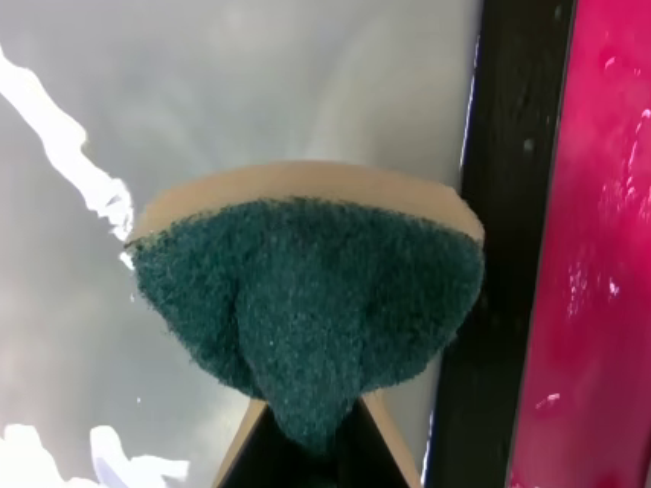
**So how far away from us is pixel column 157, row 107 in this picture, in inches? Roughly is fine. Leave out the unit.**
6

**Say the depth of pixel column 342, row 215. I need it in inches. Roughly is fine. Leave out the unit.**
3

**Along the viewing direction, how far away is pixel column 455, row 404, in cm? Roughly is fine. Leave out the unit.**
16

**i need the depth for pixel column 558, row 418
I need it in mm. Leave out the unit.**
178

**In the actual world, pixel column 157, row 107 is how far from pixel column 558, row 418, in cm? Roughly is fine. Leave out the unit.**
17

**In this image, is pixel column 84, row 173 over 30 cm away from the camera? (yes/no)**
No

